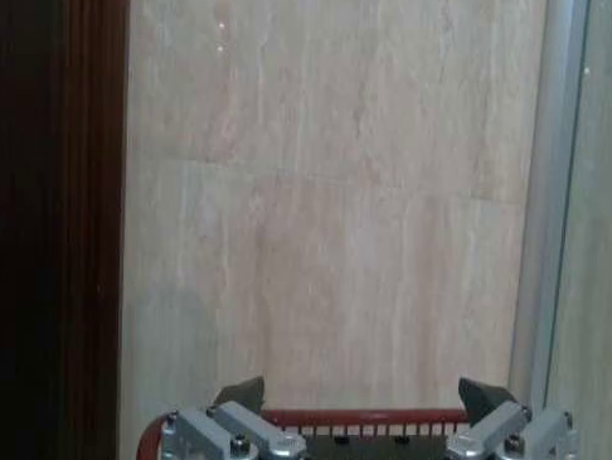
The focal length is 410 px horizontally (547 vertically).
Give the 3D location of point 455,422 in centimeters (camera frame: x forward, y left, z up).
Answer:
(47.0, -18.2, -17.6)

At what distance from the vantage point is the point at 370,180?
1.630 feet

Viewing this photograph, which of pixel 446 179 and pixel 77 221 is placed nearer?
pixel 77 221

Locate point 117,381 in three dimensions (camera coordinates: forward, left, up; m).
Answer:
(0.437, 0.195, -0.119)

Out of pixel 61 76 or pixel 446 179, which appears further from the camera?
pixel 446 179

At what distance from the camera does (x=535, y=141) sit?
0.533m

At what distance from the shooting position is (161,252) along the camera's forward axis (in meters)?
0.456

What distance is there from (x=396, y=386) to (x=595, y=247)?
11.62 inches

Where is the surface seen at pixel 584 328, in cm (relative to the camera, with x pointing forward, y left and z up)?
(50.1, -37.1, -9.7)

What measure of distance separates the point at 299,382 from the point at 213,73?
0.931 ft

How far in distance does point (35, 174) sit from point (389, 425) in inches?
18.63

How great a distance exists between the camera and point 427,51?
19.75 inches

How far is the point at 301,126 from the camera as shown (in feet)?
1.567

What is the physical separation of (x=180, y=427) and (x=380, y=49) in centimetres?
42.5

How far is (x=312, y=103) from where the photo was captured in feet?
1.571

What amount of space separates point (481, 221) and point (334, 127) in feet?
0.731

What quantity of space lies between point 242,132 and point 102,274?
0.181 metres

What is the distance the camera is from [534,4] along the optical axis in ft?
1.724

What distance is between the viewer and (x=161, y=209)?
454 millimetres

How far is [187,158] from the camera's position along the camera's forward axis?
0.456m

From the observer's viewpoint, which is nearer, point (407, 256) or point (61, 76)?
point (61, 76)
